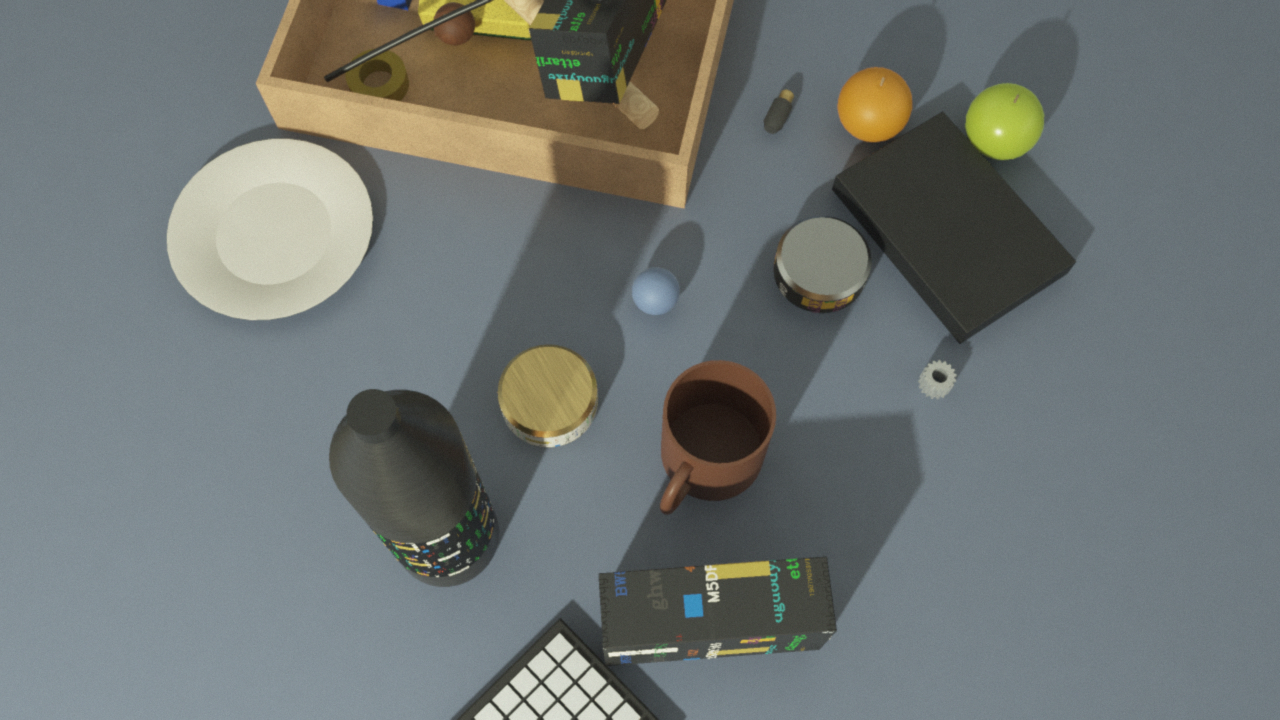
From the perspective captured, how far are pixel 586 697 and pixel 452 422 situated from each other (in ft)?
0.920

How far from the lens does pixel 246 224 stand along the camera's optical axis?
44.12 inches

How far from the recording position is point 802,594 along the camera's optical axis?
2.960 ft

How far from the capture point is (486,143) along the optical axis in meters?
1.102

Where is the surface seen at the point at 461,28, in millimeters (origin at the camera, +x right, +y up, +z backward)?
(-167, 311, -1130)

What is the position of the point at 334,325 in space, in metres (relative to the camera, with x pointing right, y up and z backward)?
(-0.275, 0.031, -1.087)

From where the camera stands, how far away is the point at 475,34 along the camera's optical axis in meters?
1.195

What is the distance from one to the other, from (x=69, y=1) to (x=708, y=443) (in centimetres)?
79.1

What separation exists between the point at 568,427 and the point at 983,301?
0.383m

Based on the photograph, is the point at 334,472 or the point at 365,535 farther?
the point at 365,535

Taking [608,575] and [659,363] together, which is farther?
[659,363]

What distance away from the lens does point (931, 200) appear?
110.5cm

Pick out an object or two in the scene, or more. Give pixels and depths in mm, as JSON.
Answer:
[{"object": "box", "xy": [952, 226], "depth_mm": 1095}, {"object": "gear", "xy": [939, 373], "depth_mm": 1060}]

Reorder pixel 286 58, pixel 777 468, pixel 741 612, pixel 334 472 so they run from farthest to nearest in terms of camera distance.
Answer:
pixel 286 58, pixel 777 468, pixel 741 612, pixel 334 472

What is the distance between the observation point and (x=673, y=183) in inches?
43.09

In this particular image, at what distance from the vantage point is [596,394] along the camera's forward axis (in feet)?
3.377

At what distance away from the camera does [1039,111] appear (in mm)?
1106

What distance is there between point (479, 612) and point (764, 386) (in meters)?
0.299
